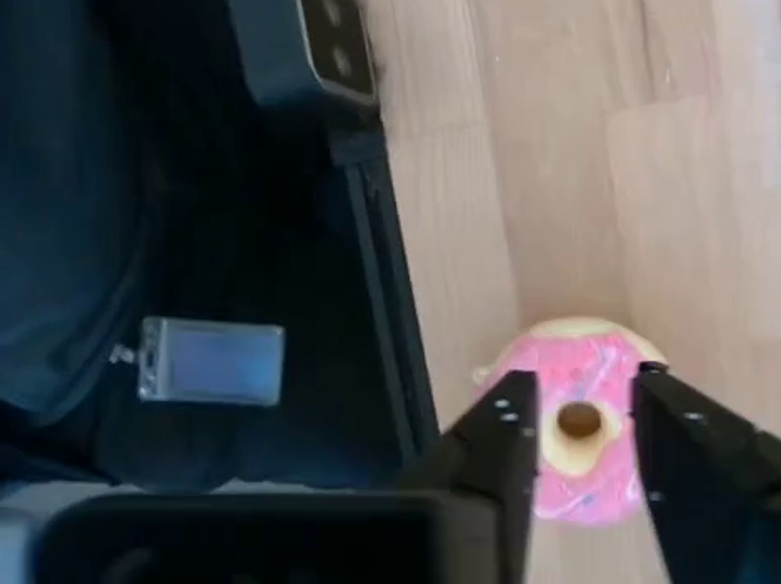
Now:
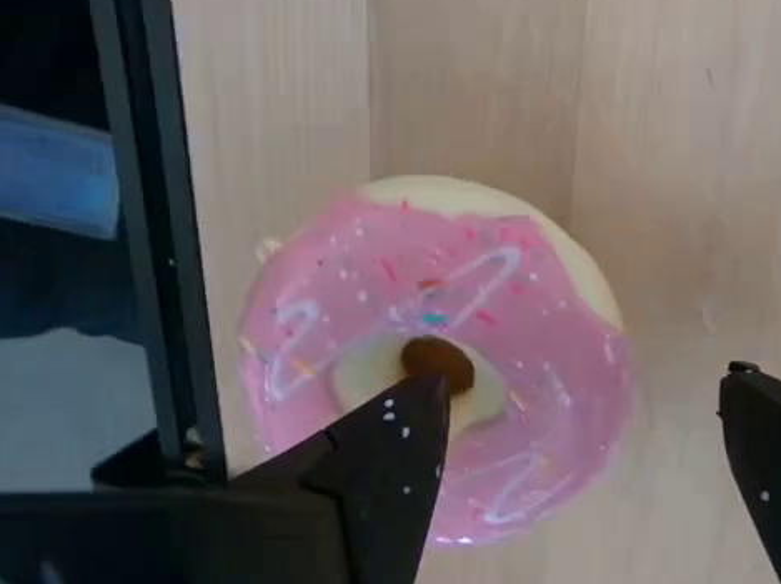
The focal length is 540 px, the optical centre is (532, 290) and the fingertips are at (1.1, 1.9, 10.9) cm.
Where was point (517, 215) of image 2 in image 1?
[610, 330]
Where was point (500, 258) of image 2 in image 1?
[606, 353]
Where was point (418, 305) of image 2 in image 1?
[571, 385]
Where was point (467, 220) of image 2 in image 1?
[586, 337]
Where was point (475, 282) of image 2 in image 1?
[596, 368]
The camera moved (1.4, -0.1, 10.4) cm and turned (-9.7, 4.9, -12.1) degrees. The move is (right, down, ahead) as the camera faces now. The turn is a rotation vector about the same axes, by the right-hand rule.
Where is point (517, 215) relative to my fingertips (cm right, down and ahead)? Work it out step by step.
Same point in image 1: (610, 330)
Lens distortion: small
With the camera's turn undone = (610, 330) rotated by (9.7, -4.9, 12.1) degrees = (563, 250)
Disparity in x = 563 - 517 = 46 px
Pixels from centre = 563 - 532 = 31 px
Depth = (focal length * move right - pixels from centre * move ahead) / disparity = (540 * 1.4 - 31 * 10.4) / 46 = (756 - 322.4) / 46 = 433.6 / 46 = 9.4 cm
Right of the camera = (x - centre x) * depth / focal length = (517 - 532) * 9.4 / 540 = -0.3 cm
Down from the camera = (y - centre y) * depth / focal length = (215 - 290) * 9.4 / 540 = -1.3 cm
Offset = (right, down, depth) - fingertips = (-0.3, -1.3, 9.4) - (1.1, 1.9, 10.9) = (-1.4, -3.2, -1.5) cm
If I closed now, would that point be between the fingertips? no
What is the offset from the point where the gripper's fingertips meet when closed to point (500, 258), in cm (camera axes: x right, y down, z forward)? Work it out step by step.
Same point in image 1: (606, 353)
Lens distortion: small
With the camera's turn undone = (606, 353) rotated by (9.7, -4.9, 12.1) degrees = (554, 271)
Disparity in x = 554 - 500 = 54 px
Pixels from centre = 554 - 532 = 22 px
Depth = (focal length * move right - pixels from centre * move ahead) / disparity = (540 * 1.4 - 22 * 10.4) / 54 = (756 - 228.8) / 54 = 527.2 / 54 = 9.8 cm
Right of the camera = (x - centre x) * depth / focal length = (500 - 532) * 9.8 / 540 = -0.6 cm
Down from the camera = (y - centre y) * depth / focal length = (258 - 290) * 9.8 / 540 = -0.6 cm
Offset = (right, down, depth) - fingertips = (-0.6, -0.6, 9.8) - (1.1, 1.9, 10.9) = (-1.7, -2.5, -1.1) cm
If I closed now, would that point be between the fingertips? no
